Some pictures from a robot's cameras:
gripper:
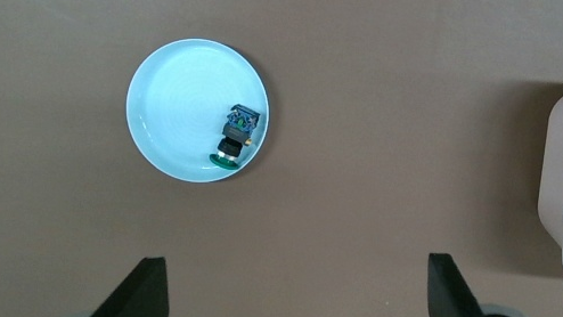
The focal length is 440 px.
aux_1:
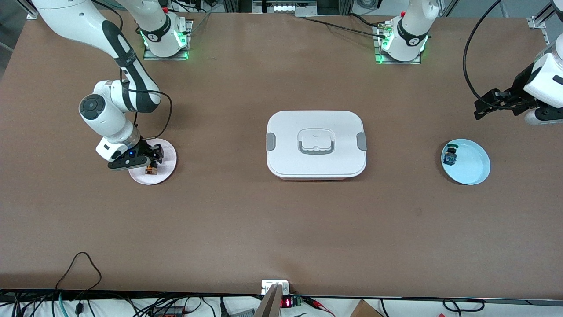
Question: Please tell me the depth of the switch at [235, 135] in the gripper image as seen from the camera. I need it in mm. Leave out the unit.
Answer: 545

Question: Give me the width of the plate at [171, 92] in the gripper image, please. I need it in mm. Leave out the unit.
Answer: 185

